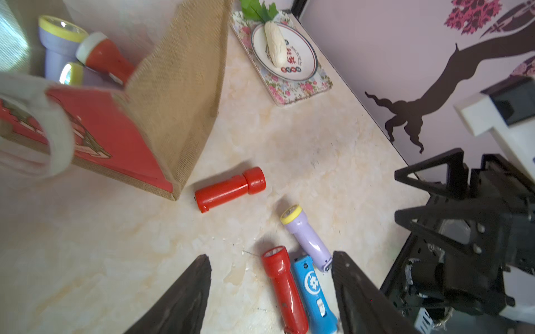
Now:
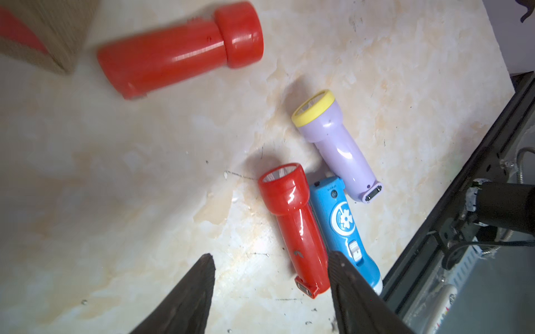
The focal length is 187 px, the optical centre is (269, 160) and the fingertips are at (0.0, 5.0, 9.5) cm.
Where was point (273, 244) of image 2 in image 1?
[269, 302]
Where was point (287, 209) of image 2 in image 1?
[277, 274]
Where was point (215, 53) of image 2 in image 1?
[243, 189]
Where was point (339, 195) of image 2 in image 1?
[309, 266]
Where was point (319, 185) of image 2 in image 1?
[297, 260]
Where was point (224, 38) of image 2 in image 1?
[247, 182]
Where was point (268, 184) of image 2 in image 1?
[267, 258]
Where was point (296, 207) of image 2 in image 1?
[282, 272]
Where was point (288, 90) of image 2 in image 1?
[278, 202]
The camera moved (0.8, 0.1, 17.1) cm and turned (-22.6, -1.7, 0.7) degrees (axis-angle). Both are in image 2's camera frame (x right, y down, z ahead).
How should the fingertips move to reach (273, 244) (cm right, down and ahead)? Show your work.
In image 1: (269, 302)
Lens distortion: small, but non-square pixels can throw off triangulation
Depth by eye ≈ 20.0 cm
Right of the camera ≈ 0.4 cm
Down from the camera ≈ 8.4 cm
From the fingertips = (right, down, depth) − fingertips = (0.4, 8.4, 20.0) − (0.0, 5.0, 9.5) = (0.4, 3.4, 10.5) cm
Is that point where the fingertips would close? no
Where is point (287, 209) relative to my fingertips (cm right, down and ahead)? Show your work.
In image 1: (277, 274)
Lens distortion: small, but non-square pixels can throw off triangulation
Depth by eye ≈ 16.6 cm
Right of the camera ≈ 1.6 cm
Down from the camera ≈ 4.1 cm
From the fingertips = (right, down, depth) − fingertips = (1.6, 4.1, 16.6) − (0.0, 5.0, 9.5) = (1.6, -0.9, 7.1) cm
Is that point where the fingertips would close? no
